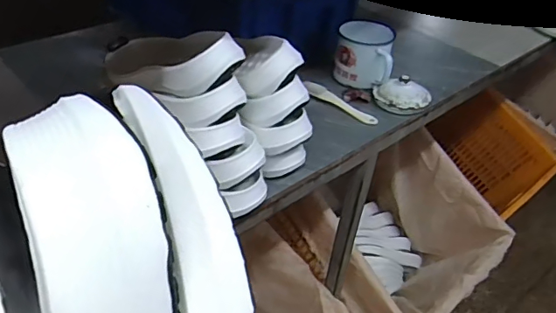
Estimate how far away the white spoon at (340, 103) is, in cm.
84.7
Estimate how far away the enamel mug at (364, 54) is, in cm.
90.6
